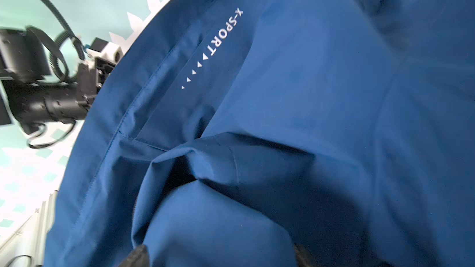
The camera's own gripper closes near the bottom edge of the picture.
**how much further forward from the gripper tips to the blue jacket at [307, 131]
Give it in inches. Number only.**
1.7

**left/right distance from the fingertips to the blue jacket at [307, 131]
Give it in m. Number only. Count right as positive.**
0.049

